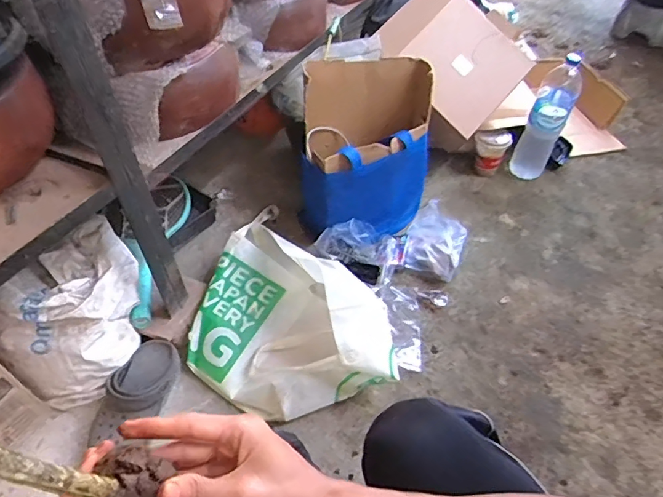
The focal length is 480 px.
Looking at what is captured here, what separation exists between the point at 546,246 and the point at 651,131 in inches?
28.44

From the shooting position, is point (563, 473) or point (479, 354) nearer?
point (563, 473)

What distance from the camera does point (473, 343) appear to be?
3.162 ft

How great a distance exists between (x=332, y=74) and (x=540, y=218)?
661 mm

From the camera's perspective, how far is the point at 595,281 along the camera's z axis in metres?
1.077

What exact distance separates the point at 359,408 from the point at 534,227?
0.679 metres

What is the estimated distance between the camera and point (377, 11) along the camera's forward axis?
1.508 meters

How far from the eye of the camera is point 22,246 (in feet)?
2.010

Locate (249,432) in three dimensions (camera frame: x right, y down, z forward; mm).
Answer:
(-55, 125, 325)

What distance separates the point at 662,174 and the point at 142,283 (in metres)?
1.401

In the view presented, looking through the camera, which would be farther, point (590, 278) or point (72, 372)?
point (590, 278)

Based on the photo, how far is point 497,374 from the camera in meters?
0.920

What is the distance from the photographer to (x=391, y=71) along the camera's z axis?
1.089 metres

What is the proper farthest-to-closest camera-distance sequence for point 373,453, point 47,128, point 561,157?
1. point 561,157
2. point 47,128
3. point 373,453

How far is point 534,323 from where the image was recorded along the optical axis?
3.297 feet

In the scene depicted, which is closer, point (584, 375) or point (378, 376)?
point (378, 376)

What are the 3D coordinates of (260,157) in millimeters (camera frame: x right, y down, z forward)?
(-207, -265, 1400)

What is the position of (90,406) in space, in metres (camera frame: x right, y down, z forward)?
(-0.451, 0.295, 0.892)

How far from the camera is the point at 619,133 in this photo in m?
1.462

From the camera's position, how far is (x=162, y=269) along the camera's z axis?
850 mm

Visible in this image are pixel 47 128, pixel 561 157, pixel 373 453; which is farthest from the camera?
pixel 561 157

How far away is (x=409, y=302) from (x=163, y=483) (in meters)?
0.779

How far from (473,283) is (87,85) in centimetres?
81.4
